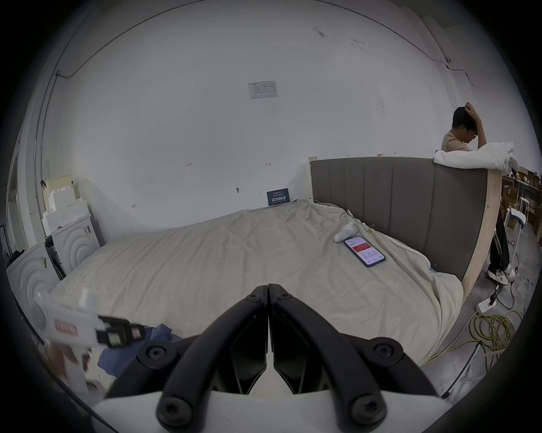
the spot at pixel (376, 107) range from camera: 46.7 inches
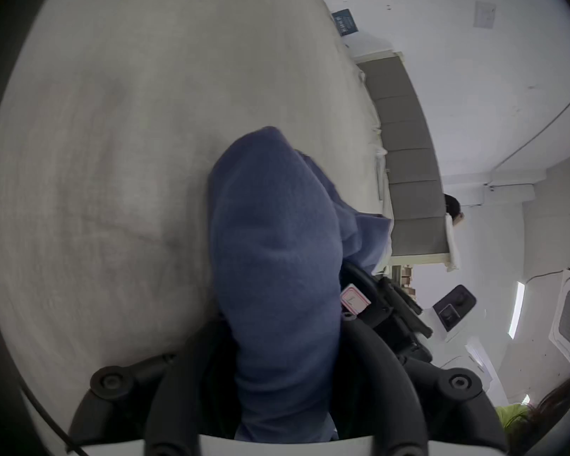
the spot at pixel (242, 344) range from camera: 2.7 inches
